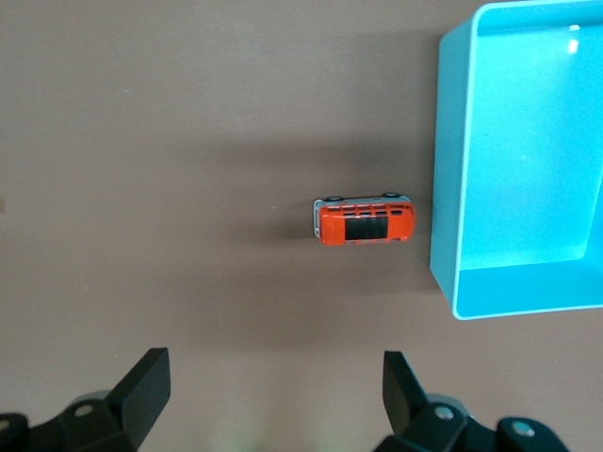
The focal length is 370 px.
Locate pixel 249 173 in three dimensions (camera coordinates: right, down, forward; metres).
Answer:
(-0.068, -0.067, 0.452)

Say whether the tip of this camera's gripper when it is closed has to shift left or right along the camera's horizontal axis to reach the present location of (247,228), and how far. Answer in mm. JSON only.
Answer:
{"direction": "left", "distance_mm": 63}

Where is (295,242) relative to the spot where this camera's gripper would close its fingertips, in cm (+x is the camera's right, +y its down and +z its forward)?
(0.0, -4.0, 32.1)

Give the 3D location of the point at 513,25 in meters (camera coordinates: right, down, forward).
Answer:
(0.232, -0.223, 0.399)

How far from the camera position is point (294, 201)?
46.7 cm

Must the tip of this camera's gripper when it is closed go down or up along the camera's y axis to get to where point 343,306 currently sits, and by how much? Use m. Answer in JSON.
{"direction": "down", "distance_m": 0.053}

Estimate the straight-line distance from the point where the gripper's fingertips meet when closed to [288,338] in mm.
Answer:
384

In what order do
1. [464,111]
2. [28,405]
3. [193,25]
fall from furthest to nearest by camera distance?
[28,405] > [193,25] > [464,111]

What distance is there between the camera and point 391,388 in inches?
5.23

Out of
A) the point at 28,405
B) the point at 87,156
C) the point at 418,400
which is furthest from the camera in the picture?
the point at 28,405

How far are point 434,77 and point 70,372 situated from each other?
64.6cm

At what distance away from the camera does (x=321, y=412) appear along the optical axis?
58.3 cm

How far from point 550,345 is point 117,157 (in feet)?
2.218

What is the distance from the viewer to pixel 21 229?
0.462 m

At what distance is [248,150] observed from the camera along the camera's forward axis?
17.45 inches

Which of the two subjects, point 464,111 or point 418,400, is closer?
point 418,400

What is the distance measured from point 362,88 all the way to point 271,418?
0.510 meters

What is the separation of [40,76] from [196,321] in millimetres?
354

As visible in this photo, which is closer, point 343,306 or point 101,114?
point 101,114

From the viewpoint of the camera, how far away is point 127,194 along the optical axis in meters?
0.454

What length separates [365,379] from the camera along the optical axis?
565 millimetres

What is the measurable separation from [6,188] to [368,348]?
1.732 feet

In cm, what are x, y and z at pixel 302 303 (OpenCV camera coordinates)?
(-0.1, 10.8, 51.6)

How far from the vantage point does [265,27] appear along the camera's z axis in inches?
15.78

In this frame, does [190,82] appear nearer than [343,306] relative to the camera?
Yes

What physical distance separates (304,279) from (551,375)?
437mm

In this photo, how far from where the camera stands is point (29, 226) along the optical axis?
461 mm
